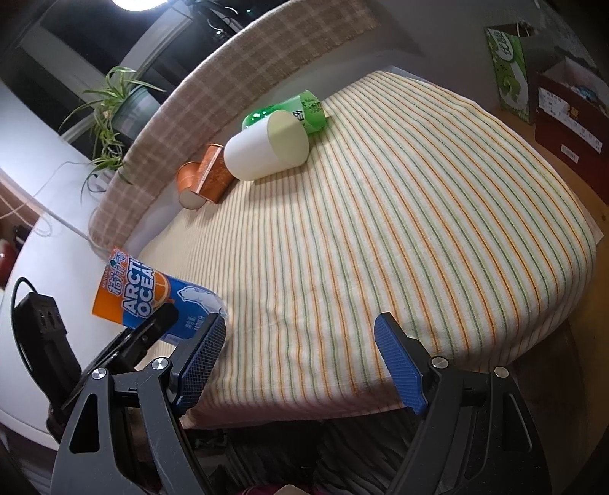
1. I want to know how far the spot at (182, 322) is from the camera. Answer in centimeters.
About 17.2 cm.
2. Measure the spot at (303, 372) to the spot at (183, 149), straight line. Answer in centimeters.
About 47.5 cm.
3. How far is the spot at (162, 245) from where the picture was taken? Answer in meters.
About 0.465 m.
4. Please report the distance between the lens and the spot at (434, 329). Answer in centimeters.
About 11.5 cm.
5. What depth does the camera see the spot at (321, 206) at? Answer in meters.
About 0.220 m.
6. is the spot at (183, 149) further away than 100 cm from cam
No.
